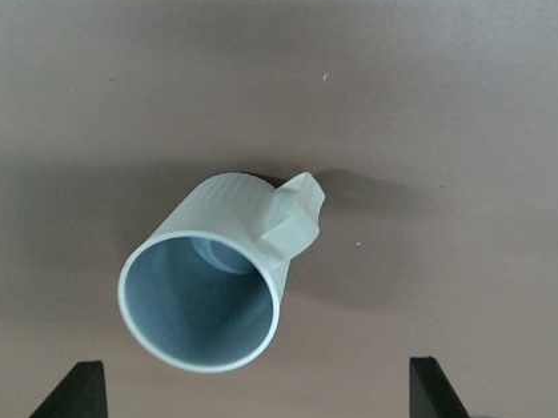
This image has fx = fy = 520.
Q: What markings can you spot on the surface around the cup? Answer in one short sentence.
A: The surface is mostly plain, with a few tiny pale and dark specks.
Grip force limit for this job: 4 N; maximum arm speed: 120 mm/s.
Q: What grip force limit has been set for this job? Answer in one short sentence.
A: The grip force limit is 4 N.
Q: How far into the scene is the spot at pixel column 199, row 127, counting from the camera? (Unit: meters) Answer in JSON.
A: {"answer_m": 0.332}
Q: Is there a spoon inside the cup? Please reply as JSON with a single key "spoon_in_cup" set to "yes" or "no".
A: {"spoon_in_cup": "no"}
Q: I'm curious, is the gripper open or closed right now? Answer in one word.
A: Open
